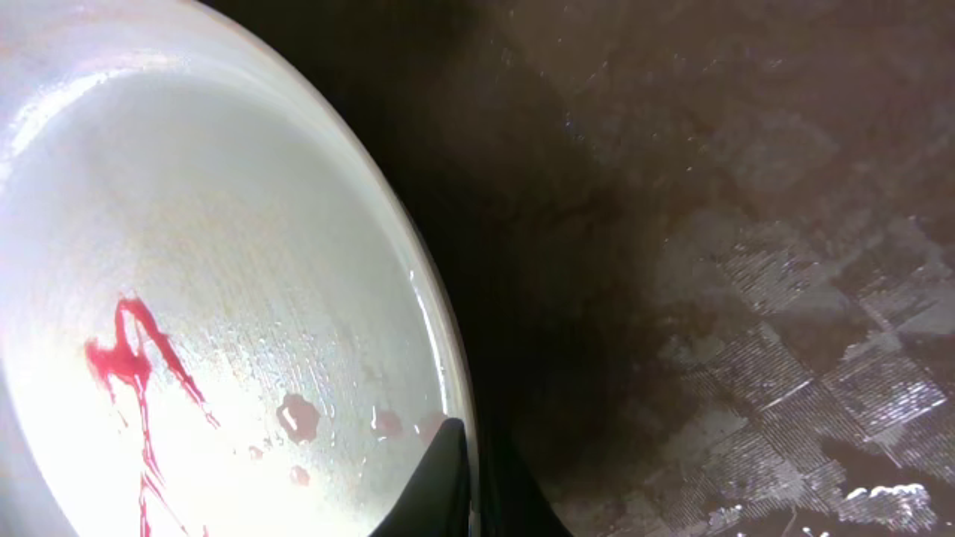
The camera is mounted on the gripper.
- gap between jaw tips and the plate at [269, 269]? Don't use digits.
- six centimetres
